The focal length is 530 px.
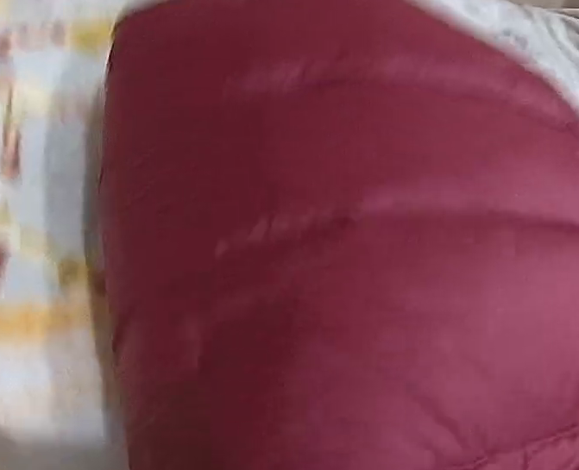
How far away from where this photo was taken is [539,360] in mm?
123

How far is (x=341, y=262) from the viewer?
12.7cm

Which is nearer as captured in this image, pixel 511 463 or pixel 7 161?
pixel 511 463

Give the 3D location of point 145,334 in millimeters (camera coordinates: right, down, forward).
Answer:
(-39, 26, 140)

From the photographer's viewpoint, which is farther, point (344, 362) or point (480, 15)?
point (480, 15)

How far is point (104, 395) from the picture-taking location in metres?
0.177

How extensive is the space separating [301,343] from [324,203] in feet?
0.127

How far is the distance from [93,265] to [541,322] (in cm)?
17.3

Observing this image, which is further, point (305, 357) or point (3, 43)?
point (3, 43)

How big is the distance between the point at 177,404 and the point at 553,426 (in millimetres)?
94

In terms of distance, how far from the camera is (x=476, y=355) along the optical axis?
0.118 metres

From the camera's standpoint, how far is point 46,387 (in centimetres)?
17.1

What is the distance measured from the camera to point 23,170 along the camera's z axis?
9.56 inches

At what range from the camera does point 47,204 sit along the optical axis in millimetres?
232

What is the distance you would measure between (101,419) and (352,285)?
105mm

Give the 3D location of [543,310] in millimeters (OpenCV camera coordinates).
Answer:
(67, 18, 130)

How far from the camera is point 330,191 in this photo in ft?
0.455

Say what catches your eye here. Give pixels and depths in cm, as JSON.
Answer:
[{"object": "folded maroon puffer jacket", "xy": [381, 379], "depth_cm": 11.1}]
